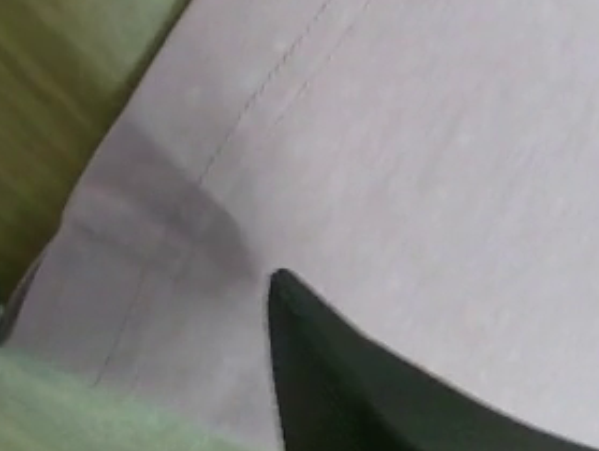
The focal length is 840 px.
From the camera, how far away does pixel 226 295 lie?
0.163 meters

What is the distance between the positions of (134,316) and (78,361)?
14mm

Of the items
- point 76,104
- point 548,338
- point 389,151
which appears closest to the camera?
point 76,104

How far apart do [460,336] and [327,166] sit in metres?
0.053

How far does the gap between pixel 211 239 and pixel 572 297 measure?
0.085m

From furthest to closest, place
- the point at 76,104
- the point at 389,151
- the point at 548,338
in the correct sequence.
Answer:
the point at 548,338, the point at 389,151, the point at 76,104

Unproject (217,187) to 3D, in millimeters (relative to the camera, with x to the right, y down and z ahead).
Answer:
(-15, -7, 153)

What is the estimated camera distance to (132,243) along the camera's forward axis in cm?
15.1

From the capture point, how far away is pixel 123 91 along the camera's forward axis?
0.460ft

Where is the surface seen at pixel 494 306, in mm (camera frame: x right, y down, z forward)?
(41, 17, 189)

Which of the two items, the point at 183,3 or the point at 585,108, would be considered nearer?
the point at 183,3

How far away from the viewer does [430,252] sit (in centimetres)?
17.7

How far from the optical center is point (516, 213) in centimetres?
18.1

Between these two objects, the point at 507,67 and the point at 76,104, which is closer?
the point at 76,104

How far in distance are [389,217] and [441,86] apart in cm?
2.7

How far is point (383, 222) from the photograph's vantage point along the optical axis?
170 mm

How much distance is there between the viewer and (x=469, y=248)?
180mm

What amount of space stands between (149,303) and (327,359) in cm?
6.2

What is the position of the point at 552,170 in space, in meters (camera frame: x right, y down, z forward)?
(0.050, -0.011, 0.179)

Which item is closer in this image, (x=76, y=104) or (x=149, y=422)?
(x=76, y=104)

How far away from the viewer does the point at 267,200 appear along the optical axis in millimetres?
158

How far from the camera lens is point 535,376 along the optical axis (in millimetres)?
202

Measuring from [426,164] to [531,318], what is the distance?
49 mm
